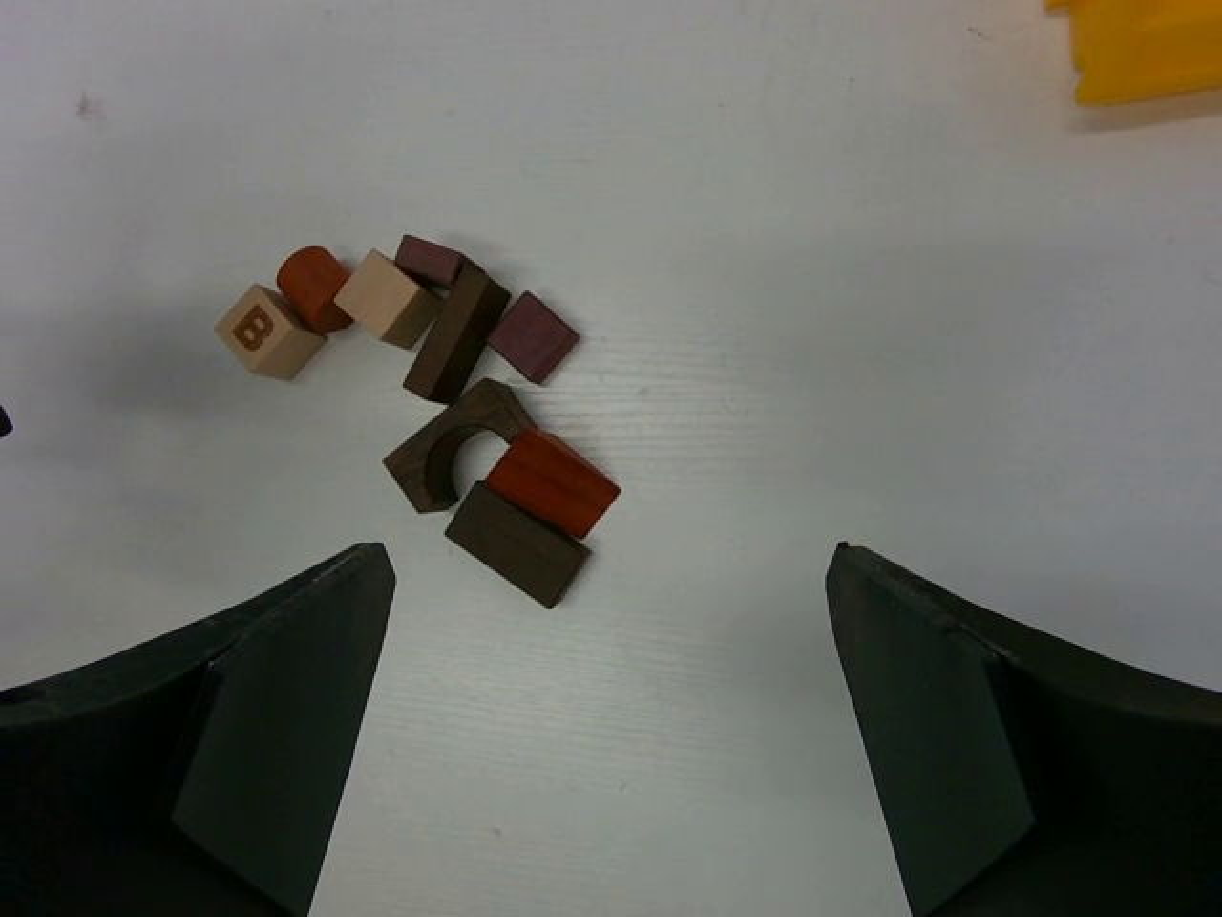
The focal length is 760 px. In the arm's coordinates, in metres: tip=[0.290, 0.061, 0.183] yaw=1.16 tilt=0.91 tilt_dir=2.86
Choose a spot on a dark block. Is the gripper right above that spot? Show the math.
Dark block: at (516, 545)
Where the gripper would land: (682, 519)
Gap right in the picture ≈ -0.071 m
Gap up in the picture ≈ -0.010 m
Picture right, in the arm's axes = (cos(yaw), sin(yaw)) = (cos(1.16), sin(1.16)) = (0.399, 0.917)
Picture up, in the arm's axes = (-sin(yaw), cos(yaw)) = (-0.917, 0.399)
Move = gap right × picture right + gap up × picture up = -0.071 × (0.399, 0.917) + (-0.010) × (-0.917, 0.399) = (-0.019, -0.069) m
Goal = tip + move = (0.290, 0.061) + (-0.019, -0.069) = (0.271, -0.008) m
Distance to move = √((-0.019)² + (-0.069)²) = 0.072 m
Lined up (within 0.02 m)? 0.072 ≥ 0.02, so no
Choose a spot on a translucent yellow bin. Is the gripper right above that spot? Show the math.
Translucent yellow bin: at (1138, 48)
Where the gripper would land: (682, 519)
Gap right in the picture ≈ 0.167 m
Gap up in the picture ≈ 0.169 m
Picture right, in the arm's axes = (cos(yaw), sin(yaw)) = (cos(1.16), sin(1.16)) = (0.399, 0.917)
Picture up, in the arm's axes = (-sin(yaw), cos(yaw)) = (-0.917, 0.399)
Move = gap right × picture right + gap up × picture up = 0.167 × (0.399, 0.917) + 0.169 × (-0.917, 0.399) = (-0.088, 0.221) m
Goal = tip + move = (0.290, 0.061) + (-0.088, 0.221) = (0.202, 0.282) m
Distance to move = √((-0.088)² + 0.221²) = 0.238 m
Lined up (within 0.02 m)? 0.238 ≥ 0.02, so no
